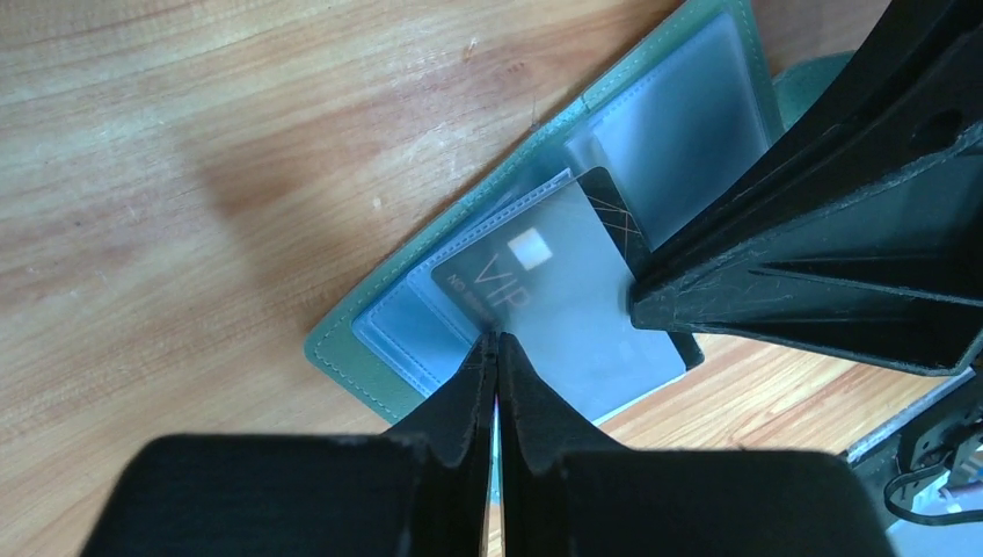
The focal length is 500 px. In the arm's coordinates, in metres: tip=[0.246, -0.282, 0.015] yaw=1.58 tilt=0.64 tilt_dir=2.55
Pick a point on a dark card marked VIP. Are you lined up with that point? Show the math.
Dark card marked VIP: at (558, 280)
Where the gripper would land, going straight down: (486, 331)
Error right in the picture ≈ 0.017 m
Error up in the picture ≈ 0.019 m
Picture right, in the arm's axes = (cos(yaw), sin(yaw)) = (cos(1.58), sin(1.58)) = (-0.009, 1.000)
Picture up, in the arm's axes = (-sin(yaw), cos(yaw)) = (-1.000, -0.009)
Move = error right × picture right + error up × picture up = 0.017 × (-0.009, 1.000) + 0.019 × (-1.000, -0.009) = (-0.019, 0.017) m
Goal = tip + move = (0.246, -0.282) + (-0.019, 0.017) = (0.227, -0.265) m
Distance to move = √((-0.019)² + 0.017²) = 0.025 m
Lined up (within 0.02 m)? 0.025 ≥ 0.02, so no
